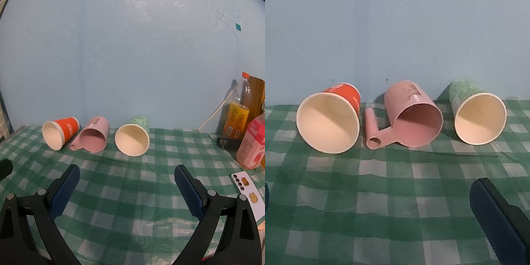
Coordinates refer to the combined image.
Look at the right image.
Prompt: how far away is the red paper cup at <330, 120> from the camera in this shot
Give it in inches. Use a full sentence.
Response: From the viewpoint of this photo, the red paper cup at <330, 120> is 13.7 inches away.

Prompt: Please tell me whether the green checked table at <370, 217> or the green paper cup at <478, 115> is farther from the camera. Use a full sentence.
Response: In this photo, of the green checked table at <370, 217> and the green paper cup at <478, 115>, the more distant one is the green paper cup.

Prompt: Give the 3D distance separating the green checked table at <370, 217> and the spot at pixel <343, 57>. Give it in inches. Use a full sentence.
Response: The green checked table at <370, 217> and the spot at pixel <343, 57> are 11.0 inches apart.

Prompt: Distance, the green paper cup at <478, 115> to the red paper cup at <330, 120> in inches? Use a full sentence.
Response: A straight line from the green paper cup at <478, 115> to the red paper cup at <330, 120> would be 9.8 inches long.

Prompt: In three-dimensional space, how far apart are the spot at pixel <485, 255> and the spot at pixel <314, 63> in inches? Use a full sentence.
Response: The distance separating the spot at pixel <485, 255> and the spot at pixel <314, 63> is roughly 15.5 inches.

